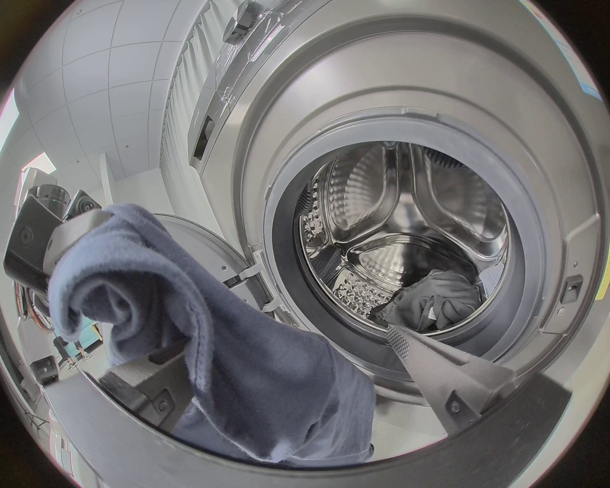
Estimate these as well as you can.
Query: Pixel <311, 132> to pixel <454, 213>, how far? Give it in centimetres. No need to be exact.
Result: 35 centimetres
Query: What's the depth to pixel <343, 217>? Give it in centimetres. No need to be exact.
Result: 49 centimetres
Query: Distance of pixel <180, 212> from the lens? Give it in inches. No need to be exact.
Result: 107 inches
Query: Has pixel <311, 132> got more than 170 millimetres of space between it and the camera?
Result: no
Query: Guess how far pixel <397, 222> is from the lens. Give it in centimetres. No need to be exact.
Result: 37 centimetres
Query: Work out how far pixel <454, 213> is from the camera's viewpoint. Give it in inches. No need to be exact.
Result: 11 inches
